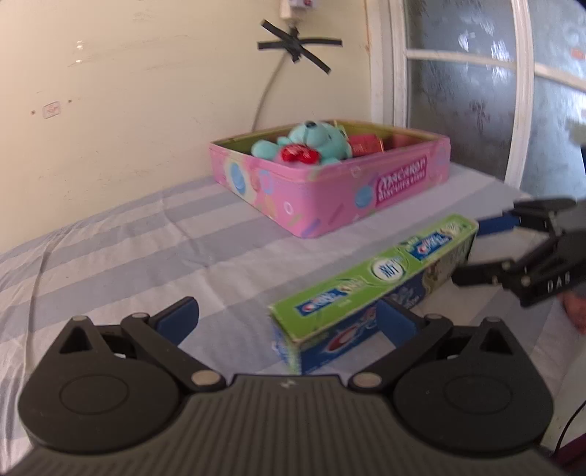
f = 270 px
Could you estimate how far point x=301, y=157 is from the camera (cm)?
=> 28.8 cm
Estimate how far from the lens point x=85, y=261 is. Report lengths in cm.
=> 27.0 cm
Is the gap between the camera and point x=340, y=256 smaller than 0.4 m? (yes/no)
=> Yes
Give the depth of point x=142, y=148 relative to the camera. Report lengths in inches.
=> 16.8 in
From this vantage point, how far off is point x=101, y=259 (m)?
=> 0.269 m
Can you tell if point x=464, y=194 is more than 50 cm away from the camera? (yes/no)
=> No
